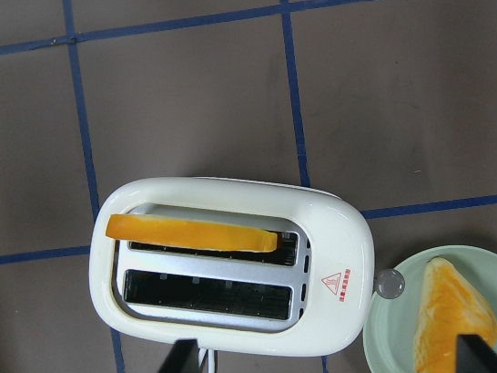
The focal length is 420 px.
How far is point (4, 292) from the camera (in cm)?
50.8
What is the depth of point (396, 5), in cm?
46.2
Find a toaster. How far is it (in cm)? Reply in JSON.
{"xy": [296, 299], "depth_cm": 32.6}
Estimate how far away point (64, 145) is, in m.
0.488
